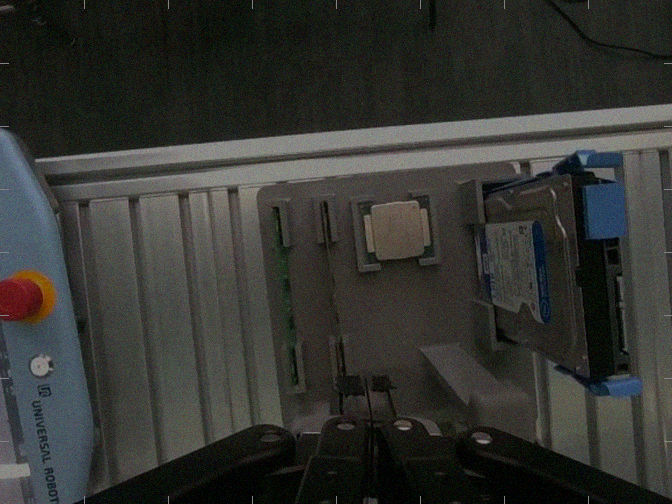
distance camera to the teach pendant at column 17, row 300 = 12.0 in
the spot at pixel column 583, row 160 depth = 8.2 in
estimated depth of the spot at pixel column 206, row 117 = 47.5 in
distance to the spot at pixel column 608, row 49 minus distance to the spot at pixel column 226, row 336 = 34.4 in
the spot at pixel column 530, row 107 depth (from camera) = 48.5 in
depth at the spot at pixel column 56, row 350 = 12.7 in
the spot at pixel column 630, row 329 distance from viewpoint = 14.9 in
